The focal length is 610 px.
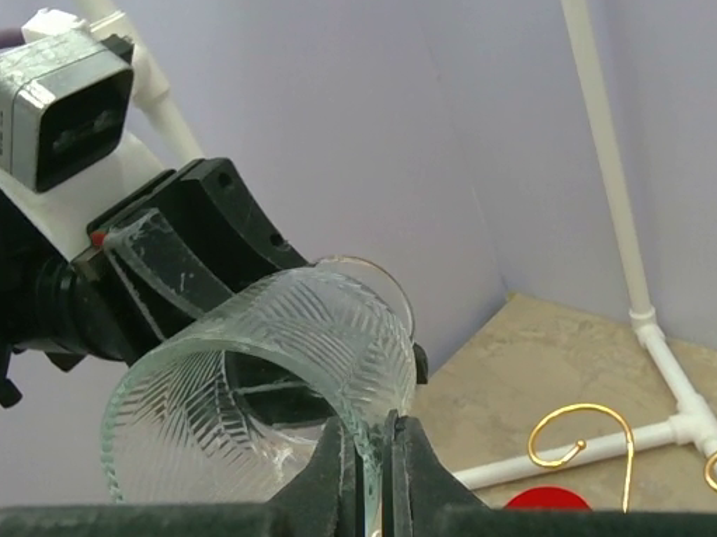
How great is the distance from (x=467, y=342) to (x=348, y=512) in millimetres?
914

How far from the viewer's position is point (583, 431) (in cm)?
74.6

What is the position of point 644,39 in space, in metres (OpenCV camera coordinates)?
(0.292, -0.232, 0.615)

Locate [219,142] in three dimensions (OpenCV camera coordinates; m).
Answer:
(-0.158, -0.144, 0.715)

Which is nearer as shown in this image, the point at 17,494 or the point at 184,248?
the point at 184,248

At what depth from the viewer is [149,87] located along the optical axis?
0.476 m

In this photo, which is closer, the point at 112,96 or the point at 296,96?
the point at 112,96

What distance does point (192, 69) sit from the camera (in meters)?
0.681

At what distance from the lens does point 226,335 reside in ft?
0.462

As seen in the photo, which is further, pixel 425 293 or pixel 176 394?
pixel 425 293

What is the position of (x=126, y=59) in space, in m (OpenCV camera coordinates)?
(-0.083, -0.075, 0.226)

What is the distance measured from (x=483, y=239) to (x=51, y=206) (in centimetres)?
83.5

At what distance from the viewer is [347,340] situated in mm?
158

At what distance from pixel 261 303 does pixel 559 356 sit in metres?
0.780

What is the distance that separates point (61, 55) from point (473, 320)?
0.877 m

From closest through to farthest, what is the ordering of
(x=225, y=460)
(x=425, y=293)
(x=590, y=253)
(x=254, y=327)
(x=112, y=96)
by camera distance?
(x=254, y=327)
(x=225, y=460)
(x=112, y=96)
(x=590, y=253)
(x=425, y=293)

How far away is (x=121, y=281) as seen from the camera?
0.742 ft

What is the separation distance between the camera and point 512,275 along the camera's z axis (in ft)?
3.325

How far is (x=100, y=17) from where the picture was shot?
1.530ft

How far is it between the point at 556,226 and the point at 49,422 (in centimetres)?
68.9

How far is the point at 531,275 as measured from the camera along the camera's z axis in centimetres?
97.7

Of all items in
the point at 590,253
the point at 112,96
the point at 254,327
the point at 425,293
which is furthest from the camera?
the point at 425,293

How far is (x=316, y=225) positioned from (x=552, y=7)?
1.243 ft
